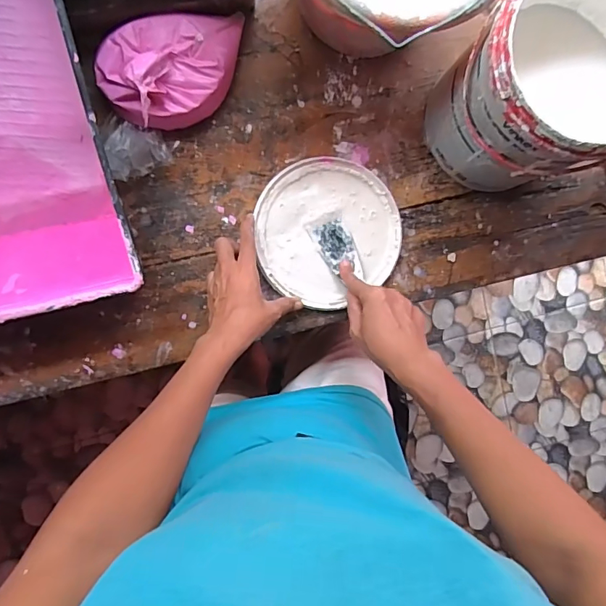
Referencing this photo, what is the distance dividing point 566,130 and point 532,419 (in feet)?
3.58

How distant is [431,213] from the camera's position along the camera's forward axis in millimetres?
583

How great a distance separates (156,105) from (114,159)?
0.251ft

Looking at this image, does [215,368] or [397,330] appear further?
[397,330]

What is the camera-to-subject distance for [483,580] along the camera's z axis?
0.616ft

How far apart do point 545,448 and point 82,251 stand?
56.34 inches

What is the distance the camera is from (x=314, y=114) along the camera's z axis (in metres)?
0.56

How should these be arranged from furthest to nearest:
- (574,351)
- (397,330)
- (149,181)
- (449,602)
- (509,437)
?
(574,351) > (149,181) > (397,330) > (509,437) > (449,602)

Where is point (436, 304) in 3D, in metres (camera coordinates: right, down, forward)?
(0.392, 0.005, 1.357)

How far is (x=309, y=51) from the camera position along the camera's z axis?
55.4cm

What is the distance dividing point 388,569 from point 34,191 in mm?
490

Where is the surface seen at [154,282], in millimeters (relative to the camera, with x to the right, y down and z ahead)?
(-176, -24, 548)

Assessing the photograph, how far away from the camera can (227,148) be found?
1.805 ft

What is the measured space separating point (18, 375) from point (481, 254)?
58.2 centimetres

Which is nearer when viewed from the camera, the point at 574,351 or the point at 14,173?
the point at 14,173

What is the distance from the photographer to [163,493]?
0.35 metres

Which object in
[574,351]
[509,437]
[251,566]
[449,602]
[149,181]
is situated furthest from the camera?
[574,351]

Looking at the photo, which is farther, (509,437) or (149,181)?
(149,181)

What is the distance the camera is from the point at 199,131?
1.787 ft

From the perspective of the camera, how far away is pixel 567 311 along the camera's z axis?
140.4 cm

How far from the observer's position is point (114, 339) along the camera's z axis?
0.55 metres

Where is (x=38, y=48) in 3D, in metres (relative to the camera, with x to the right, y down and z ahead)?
(-0.265, -0.254, 0.462)

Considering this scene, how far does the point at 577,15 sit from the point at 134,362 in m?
0.61
